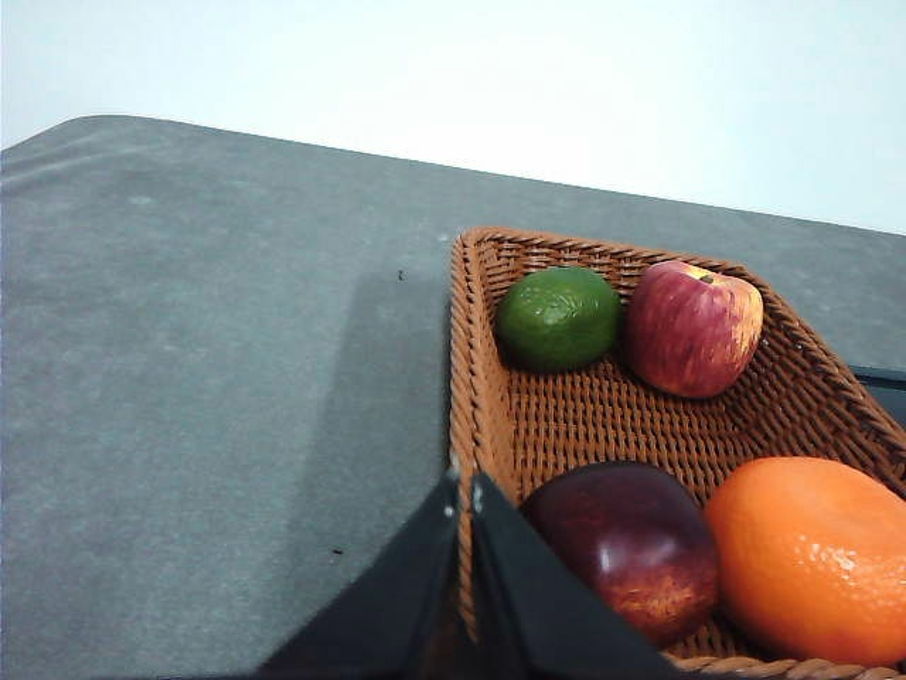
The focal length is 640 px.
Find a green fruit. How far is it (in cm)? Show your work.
Position in the image: (558, 320)
Edge pixels: (494, 320), (619, 320)
Apparent span = 619 − 494 = 125 px
Physical span ≈ 7.1 cm
Depth = focal length × physical span / apparent span = 640 × 7.1 / 125 = 36.4 cm
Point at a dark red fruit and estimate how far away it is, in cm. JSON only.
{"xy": [630, 547], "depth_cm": 19.4}
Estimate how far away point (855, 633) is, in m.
0.20
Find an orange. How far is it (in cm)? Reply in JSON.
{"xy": [814, 558], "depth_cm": 20.4}
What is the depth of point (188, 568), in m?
0.24
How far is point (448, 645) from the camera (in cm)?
10.4
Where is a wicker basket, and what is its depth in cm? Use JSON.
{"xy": [482, 383], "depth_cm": 25.6}
